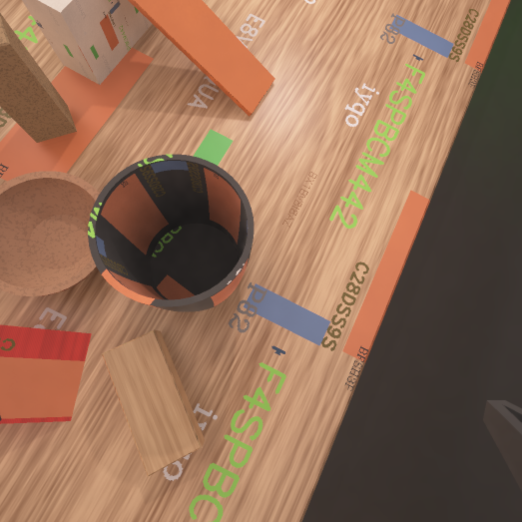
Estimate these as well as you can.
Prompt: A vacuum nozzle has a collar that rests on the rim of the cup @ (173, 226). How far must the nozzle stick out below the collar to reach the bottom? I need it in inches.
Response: 3.2in

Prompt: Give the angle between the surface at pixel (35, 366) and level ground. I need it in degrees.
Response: 33 deg

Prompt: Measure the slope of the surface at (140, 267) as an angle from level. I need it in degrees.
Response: 85 deg

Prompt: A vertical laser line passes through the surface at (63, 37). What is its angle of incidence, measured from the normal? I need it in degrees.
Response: 90 deg

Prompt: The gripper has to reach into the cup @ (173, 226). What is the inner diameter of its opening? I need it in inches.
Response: 2.7in

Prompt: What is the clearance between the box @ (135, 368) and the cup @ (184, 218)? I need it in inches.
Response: 0.6in

